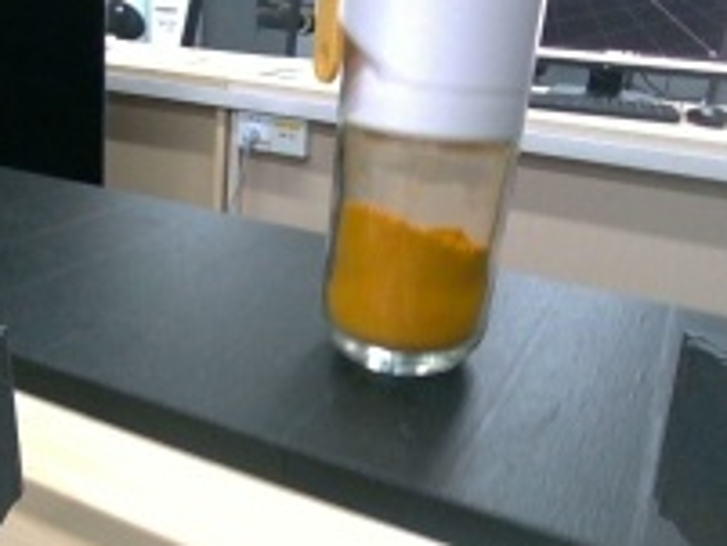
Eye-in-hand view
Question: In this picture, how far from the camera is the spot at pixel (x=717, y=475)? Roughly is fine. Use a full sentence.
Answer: From the viewpoint of this photo, the spot at pixel (x=717, y=475) is 97 mm away.

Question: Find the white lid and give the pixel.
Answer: (x=439, y=52)

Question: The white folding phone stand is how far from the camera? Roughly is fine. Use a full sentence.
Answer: I'd need a view that shows the white folding phone stand, and this one doesn't.

